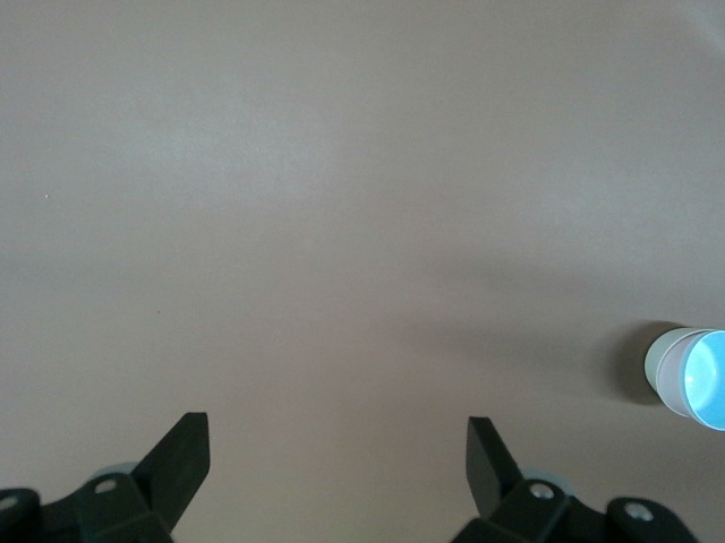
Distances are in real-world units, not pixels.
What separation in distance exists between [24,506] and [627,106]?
658 millimetres

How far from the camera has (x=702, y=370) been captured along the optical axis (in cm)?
50.4

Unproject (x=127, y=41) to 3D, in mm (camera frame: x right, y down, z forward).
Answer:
(-299, -295, 544)

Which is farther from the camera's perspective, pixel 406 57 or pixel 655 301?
pixel 655 301

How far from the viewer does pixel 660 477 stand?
0.609m

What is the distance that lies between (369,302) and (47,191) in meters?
0.450

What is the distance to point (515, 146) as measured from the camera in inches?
21.82

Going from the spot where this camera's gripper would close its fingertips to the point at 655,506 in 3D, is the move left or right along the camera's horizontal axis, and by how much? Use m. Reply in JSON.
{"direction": "right", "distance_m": 0.076}

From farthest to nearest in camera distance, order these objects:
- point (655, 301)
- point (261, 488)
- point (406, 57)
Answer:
point (261, 488)
point (655, 301)
point (406, 57)

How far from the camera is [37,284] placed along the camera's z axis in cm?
59.0

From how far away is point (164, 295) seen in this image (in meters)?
0.589

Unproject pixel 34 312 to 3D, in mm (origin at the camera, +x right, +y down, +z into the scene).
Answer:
(-454, 50, 596)

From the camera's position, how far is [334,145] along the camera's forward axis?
558 millimetres

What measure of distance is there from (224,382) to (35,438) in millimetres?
289

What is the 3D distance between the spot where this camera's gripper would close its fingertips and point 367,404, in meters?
0.456

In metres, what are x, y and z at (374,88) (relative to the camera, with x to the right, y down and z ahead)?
(0.010, -0.235, 0.547)

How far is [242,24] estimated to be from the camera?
539 millimetres

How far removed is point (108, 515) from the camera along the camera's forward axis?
9.7 centimetres

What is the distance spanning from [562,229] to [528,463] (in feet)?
1.077

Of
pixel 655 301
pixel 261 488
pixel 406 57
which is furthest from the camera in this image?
pixel 261 488

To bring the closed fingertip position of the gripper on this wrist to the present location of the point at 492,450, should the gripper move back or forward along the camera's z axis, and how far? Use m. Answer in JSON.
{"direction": "back", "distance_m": 0.038}

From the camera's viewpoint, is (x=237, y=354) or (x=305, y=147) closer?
(x=305, y=147)

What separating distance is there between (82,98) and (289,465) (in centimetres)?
56.1

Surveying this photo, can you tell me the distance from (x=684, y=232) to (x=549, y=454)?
0.347 m

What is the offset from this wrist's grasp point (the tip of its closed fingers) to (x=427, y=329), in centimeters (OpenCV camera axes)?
(9.3, 0.9, 42.5)

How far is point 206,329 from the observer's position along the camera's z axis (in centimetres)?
59.5

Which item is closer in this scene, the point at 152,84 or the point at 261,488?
the point at 152,84
